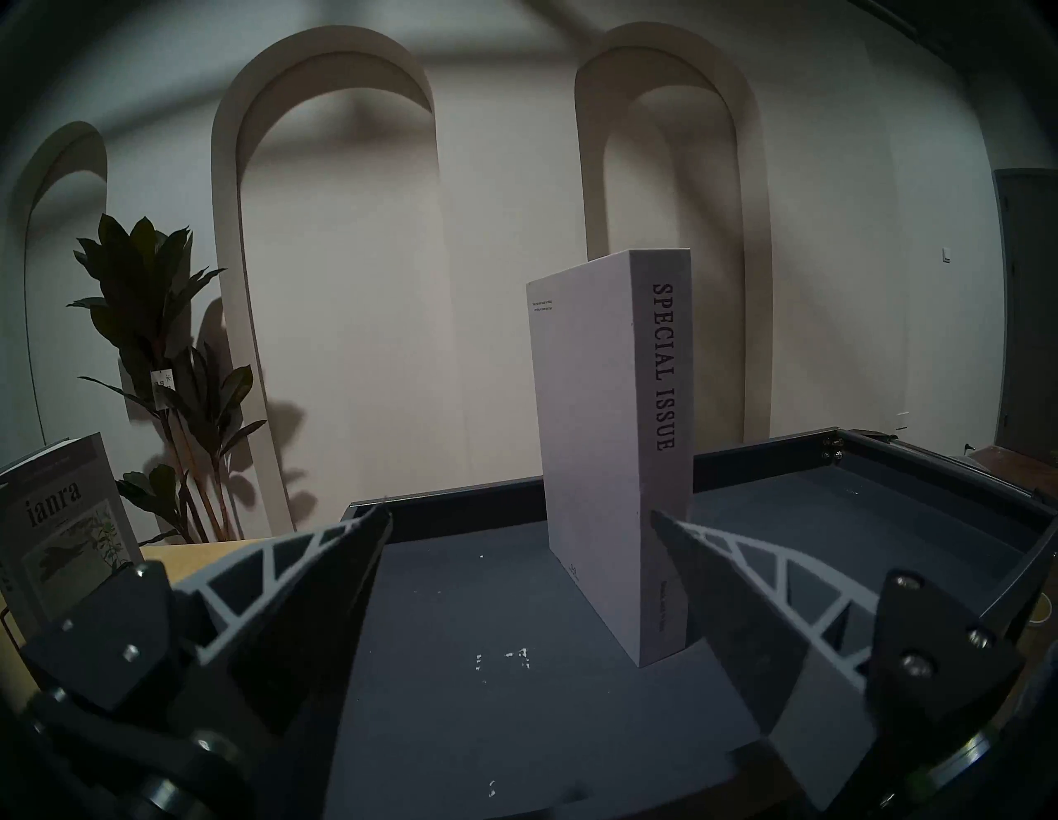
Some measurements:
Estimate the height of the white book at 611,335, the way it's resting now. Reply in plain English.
I'd say 10.3 inches.
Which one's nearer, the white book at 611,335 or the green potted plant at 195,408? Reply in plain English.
The white book is nearer the lens.
